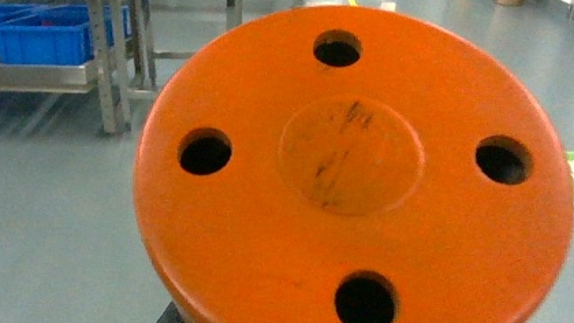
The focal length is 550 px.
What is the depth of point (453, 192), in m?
0.065
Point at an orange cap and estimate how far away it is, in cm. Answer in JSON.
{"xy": [349, 200], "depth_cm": 6.5}
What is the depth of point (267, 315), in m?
0.065
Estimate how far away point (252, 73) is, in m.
0.067
